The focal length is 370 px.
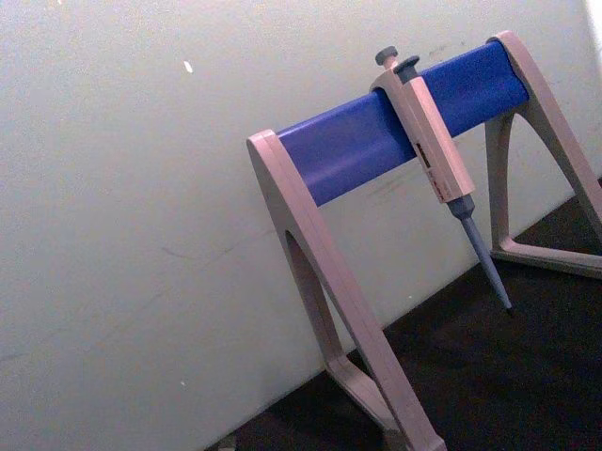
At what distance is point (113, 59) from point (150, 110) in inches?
1.92

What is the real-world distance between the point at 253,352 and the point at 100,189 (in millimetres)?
227

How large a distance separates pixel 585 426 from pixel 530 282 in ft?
0.467

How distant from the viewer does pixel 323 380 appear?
369 mm

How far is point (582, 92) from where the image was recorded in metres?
0.479

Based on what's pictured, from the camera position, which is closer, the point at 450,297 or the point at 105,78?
the point at 105,78

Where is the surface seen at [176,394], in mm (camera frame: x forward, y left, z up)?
(386, 132, -183)

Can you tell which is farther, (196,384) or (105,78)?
(196,384)

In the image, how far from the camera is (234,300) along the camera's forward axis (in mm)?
387

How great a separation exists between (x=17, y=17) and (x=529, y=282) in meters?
0.481

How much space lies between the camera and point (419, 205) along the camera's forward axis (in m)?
0.434

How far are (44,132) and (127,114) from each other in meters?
0.067

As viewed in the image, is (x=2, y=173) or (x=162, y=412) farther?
(x=162, y=412)

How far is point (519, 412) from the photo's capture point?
0.229 metres

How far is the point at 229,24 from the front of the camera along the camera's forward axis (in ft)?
1.101

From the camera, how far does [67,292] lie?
1.102ft

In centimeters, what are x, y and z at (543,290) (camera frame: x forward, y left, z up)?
(32.0, -21.0, -6.2)

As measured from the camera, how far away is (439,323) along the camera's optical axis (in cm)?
34.8

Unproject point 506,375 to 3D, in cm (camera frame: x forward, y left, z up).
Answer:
(25.6, -14.2, -10.8)

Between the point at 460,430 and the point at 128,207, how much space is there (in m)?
0.317

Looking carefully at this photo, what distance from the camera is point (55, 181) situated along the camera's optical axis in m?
0.316
